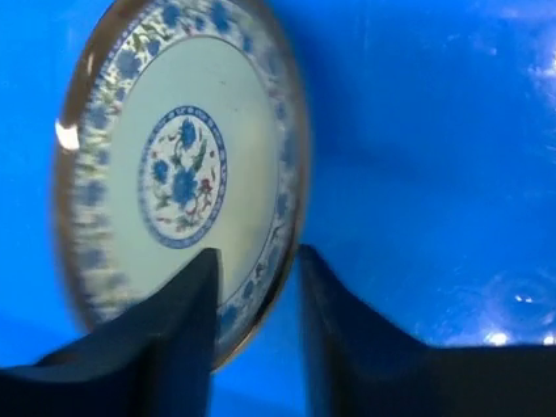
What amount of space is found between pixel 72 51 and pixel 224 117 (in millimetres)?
99

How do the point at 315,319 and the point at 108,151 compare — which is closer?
the point at 315,319

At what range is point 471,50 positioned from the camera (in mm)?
165

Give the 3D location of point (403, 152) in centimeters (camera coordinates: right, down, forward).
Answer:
(4.4, -2.0, 18.4)

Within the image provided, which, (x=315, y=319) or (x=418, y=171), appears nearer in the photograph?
(x=315, y=319)

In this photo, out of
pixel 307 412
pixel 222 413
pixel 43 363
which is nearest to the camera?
pixel 43 363

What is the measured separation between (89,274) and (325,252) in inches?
3.74

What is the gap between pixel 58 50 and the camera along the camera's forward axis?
236mm

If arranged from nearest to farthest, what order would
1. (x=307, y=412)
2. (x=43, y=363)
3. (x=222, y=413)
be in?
(x=43, y=363), (x=307, y=412), (x=222, y=413)

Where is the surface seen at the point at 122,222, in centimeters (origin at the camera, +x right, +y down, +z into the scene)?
(-6.2, 0.5, 20.7)

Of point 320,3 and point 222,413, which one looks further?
point 222,413

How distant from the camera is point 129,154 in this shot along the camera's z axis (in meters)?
0.203

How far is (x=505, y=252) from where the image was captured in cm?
17.9

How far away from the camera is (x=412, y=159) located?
0.183m

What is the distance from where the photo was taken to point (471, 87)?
0.168 meters

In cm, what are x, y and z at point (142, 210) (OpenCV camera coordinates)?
(-5.3, 0.1, 20.4)

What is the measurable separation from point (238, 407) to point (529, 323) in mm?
137

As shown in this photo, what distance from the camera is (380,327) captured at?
87mm

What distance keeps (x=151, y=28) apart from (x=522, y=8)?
126mm

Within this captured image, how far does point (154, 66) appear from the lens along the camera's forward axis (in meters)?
0.191

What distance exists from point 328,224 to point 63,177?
10.8cm

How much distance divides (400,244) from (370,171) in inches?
1.17

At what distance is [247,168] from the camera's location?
178mm
